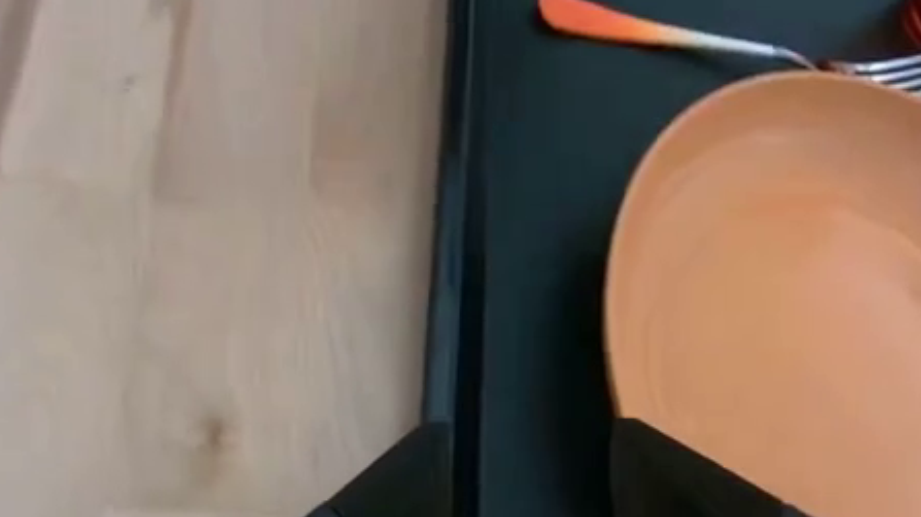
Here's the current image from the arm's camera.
If the plate at pixel <864, 279> were knocked straight sideways toward the closer of the photo's left and right edges, which edge would it head for, left or right?
A: left B: right
Answer: B
For someone facing the lens head-on, which arm, right or left, would have to reach across their body to touch the plate at pixel <864, 279>?
A: left B: right
Answer: B
